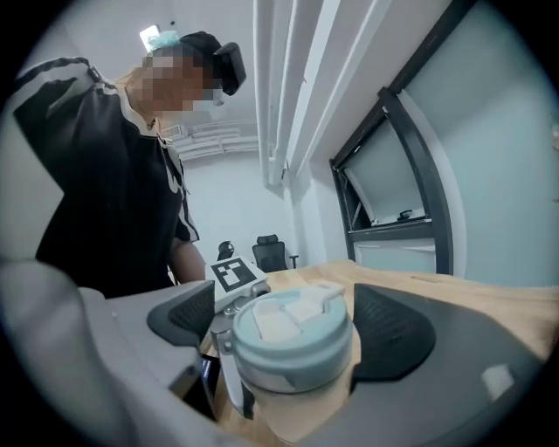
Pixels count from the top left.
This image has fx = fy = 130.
Where along the depth axis is pixel (203, 220), counting from the camera?
Approximately 2.217 m.

Looking at this photo, is pixel (316, 143) or pixel (389, 179) farther from where the picture was taken?
It would be pixel (316, 143).

How far are pixel (203, 220) and pixel (283, 166) from each other?
That's roughly 1.714 m.

I need to know which of pixel (351, 296) and pixel (283, 166) is farther from the camera.
Pixel (283, 166) is further.

Depth of pixel (400, 223) from the viewer?
Roughly 0.713 m from the viewpoint.

What distance separates pixel (383, 126) from the camera?
It's 0.672 m away.

What's the straight distance from pixel (400, 223) over to pixel (351, 296)?
It comes to 0.701 m.

